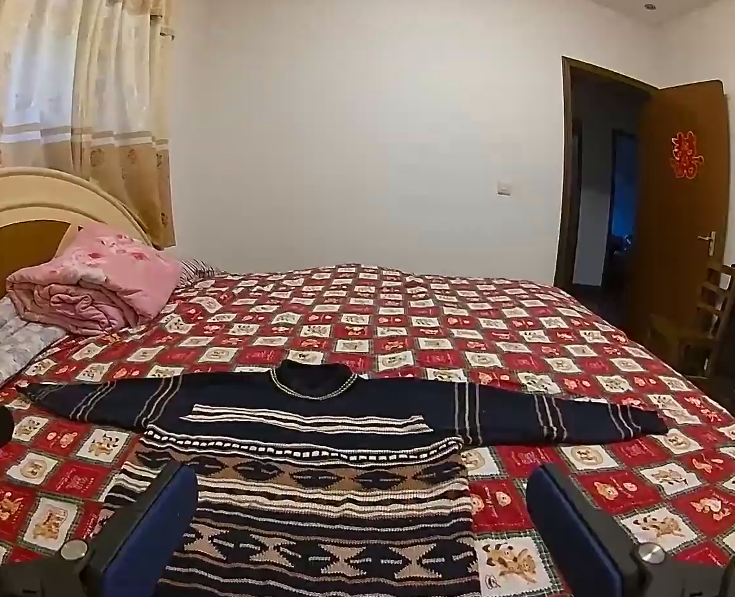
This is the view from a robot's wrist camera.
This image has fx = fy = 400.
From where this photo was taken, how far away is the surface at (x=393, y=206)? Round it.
240 centimeters
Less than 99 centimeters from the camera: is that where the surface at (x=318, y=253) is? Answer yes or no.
no
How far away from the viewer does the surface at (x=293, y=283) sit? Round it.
151 centimeters
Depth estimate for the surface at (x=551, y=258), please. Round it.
253 centimeters
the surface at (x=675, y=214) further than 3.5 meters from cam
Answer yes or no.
no
